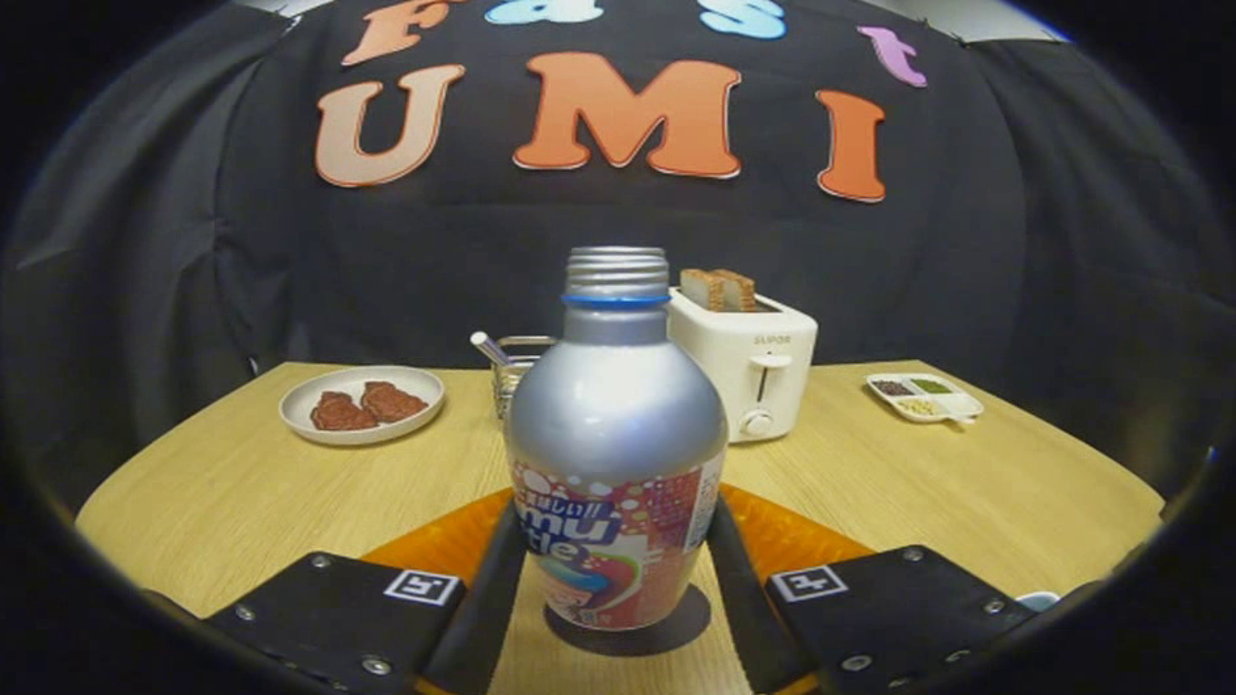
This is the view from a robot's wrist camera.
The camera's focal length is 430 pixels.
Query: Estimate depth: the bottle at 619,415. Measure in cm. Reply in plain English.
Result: The distance from the camera to the bottle at 619,415 is 9.4 cm.
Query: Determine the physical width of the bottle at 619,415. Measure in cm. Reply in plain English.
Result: The bottle at 619,415 measures 5.5 cm across.
